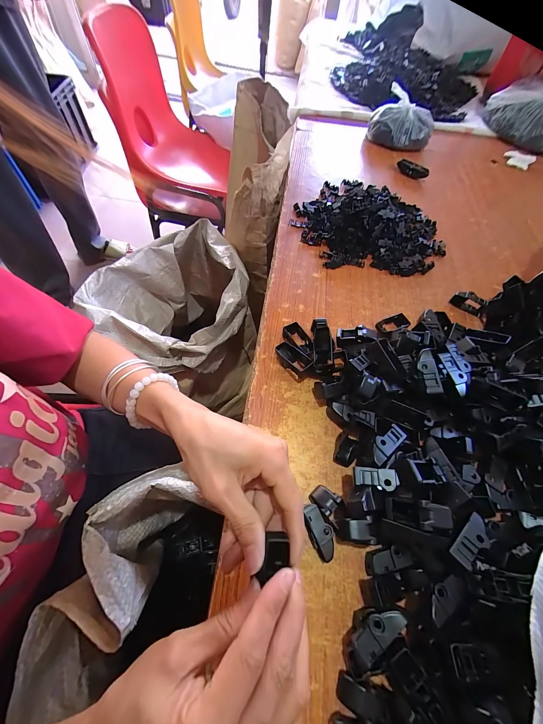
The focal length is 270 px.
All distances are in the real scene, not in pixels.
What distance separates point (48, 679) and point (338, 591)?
28.7 cm

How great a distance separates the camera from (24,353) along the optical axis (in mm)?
217

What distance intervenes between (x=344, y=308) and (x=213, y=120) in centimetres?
92.2

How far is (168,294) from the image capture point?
24.60 inches

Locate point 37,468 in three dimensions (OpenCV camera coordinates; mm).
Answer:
(-185, 84, 211)

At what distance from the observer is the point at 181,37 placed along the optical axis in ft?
3.500

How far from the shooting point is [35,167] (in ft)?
2.783

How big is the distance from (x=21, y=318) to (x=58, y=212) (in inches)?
44.19

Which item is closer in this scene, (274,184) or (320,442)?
(320,442)

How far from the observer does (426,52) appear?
2.702 feet

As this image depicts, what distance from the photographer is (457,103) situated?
811mm

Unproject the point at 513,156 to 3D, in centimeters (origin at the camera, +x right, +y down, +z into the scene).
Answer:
(57.8, -49.2, 63.5)

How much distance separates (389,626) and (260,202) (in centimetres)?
60.1

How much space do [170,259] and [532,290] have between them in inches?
24.94

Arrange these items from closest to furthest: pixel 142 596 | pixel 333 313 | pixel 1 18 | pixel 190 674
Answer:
1. pixel 190 674
2. pixel 142 596
3. pixel 333 313
4. pixel 1 18

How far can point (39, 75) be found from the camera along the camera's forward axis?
0.659 meters

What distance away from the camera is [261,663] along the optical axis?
13.7 centimetres

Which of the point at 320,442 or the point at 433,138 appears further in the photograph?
the point at 433,138

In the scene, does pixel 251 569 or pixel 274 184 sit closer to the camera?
pixel 251 569

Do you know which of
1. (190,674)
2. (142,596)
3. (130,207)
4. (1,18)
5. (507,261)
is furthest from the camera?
(130,207)

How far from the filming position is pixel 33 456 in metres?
0.206

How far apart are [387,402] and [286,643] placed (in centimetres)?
22.1

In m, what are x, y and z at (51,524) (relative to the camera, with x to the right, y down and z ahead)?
(-0.184, 0.136, 0.222)
